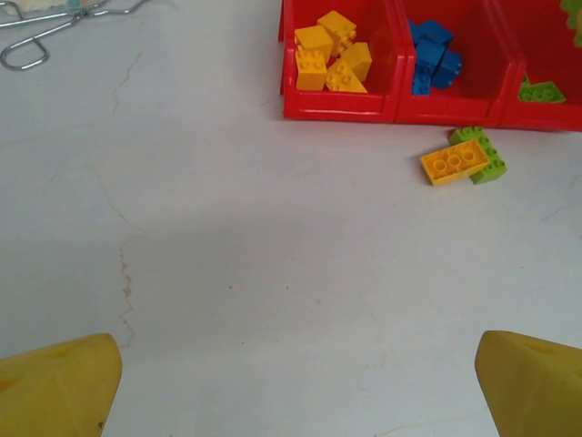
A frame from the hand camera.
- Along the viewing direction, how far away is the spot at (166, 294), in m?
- 0.305 meters.
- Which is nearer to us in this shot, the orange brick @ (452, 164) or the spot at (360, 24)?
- The orange brick @ (452, 164).
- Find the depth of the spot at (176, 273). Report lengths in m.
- 0.314 meters.
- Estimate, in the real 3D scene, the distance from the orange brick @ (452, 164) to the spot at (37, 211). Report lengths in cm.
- 41.1 centimeters.
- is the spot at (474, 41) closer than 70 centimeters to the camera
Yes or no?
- Yes.
